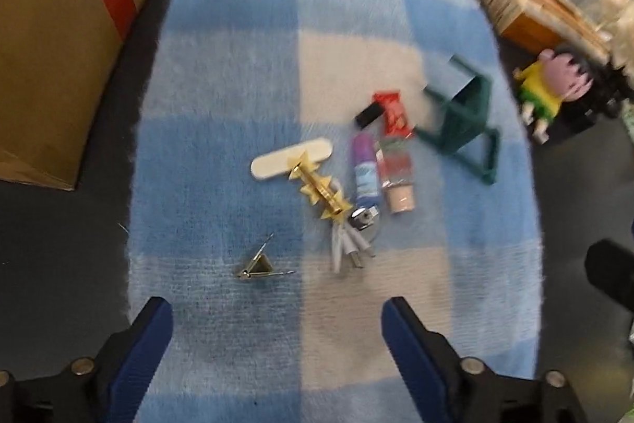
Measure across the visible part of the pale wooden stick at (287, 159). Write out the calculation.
True size ≈ 6.5 cm
Opposite edges: (250, 171), (332, 145)
Size in the image = √((332 − 250)² + (171 − 145)²) = 86 px
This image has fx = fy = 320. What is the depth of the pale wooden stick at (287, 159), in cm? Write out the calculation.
Depth = focal length × true size / size in the image = 320 × 6.5 / 86 = 24.2 cm
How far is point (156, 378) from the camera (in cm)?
20.0
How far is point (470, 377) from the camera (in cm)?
6.6
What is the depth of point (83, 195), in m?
0.218
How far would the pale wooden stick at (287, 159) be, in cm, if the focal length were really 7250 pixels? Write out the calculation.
Depth = focal length × true size / size in the image = 7250 × 6.5 / 86 = 548.0 cm
